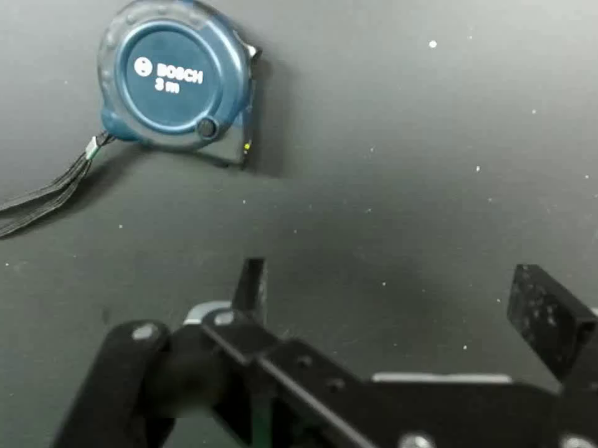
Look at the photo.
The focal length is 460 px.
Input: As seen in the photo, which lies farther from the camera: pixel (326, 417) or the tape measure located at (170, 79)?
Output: the tape measure located at (170, 79)
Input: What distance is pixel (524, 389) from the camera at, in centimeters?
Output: 9.4 centimeters
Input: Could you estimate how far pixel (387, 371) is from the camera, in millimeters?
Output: 249 millimeters
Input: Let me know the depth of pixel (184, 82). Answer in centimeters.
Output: 18.0 centimeters
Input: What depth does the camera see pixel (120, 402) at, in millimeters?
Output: 85 millimeters
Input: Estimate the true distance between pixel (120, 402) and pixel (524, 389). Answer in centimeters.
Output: 8.0 centimeters
